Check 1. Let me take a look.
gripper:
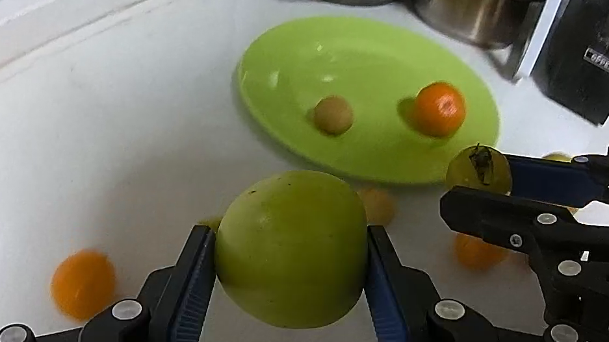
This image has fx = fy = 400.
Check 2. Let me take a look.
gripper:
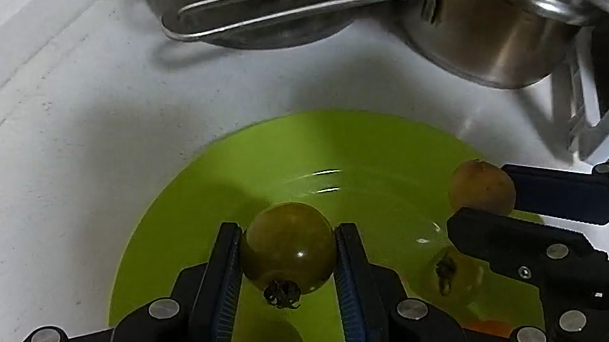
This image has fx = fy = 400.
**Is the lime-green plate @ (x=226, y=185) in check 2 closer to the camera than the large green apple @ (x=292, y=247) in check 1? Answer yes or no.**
No

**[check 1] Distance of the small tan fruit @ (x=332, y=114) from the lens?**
Approx. 0.275m

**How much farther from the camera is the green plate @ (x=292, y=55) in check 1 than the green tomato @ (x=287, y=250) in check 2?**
0.251m

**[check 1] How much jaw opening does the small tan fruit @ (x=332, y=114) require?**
Approx. 0.030m

